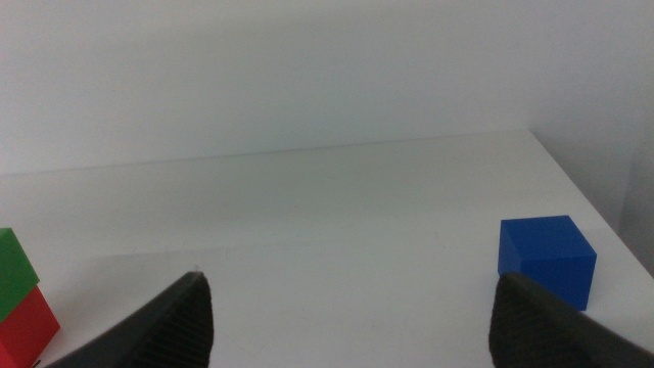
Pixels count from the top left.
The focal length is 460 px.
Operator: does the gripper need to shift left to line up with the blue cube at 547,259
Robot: no
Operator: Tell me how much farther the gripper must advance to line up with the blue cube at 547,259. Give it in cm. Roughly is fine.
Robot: around 17 cm
